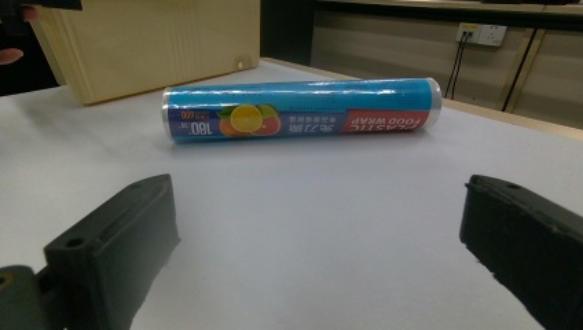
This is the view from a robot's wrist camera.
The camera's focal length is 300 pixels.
Tell me the distance from the camera to the bin at x=145, y=41. ~432 mm
What is the distance between the camera and the roll at x=303, y=109? ~320 mm
camera to the spot at pixel x=135, y=52 distance pls ~430 mm
How far does the camera sit from the spot at pixel x=553, y=15? ~1072 mm
